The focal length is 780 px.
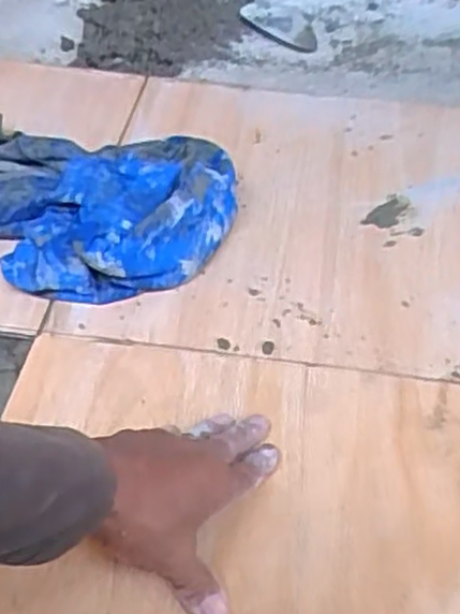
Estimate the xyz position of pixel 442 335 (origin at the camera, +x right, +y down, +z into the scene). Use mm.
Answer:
(174, 23, 631)

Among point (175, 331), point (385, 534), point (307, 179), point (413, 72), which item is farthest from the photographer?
point (413, 72)

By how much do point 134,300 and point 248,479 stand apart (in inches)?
8.40

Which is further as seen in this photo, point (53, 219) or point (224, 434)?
point (53, 219)

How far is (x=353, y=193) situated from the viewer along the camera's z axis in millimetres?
749

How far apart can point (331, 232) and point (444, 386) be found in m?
0.19

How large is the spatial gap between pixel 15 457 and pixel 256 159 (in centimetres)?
51.8

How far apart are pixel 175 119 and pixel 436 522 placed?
1.651 ft

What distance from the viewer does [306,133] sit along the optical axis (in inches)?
32.50

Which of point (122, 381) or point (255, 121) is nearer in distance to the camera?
point (122, 381)

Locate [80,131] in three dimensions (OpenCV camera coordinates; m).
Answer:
(-0.155, -0.182, 0.837)

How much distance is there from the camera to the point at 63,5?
108.6 cm

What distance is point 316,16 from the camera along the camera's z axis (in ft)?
3.44

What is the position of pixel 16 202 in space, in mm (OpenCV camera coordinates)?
(-188, -91, 705)

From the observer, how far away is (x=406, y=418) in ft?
1.86

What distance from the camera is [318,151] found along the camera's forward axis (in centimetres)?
80.3

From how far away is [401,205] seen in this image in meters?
0.74

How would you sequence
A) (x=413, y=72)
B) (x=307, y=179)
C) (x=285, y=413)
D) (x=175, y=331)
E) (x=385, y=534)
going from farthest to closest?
(x=413, y=72) → (x=307, y=179) → (x=175, y=331) → (x=285, y=413) → (x=385, y=534)

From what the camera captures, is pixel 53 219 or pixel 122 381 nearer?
pixel 122 381

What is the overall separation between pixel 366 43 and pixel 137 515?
0.80 meters

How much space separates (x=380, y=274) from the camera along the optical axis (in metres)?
0.68

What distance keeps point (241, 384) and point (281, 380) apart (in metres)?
0.03

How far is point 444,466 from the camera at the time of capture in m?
0.54
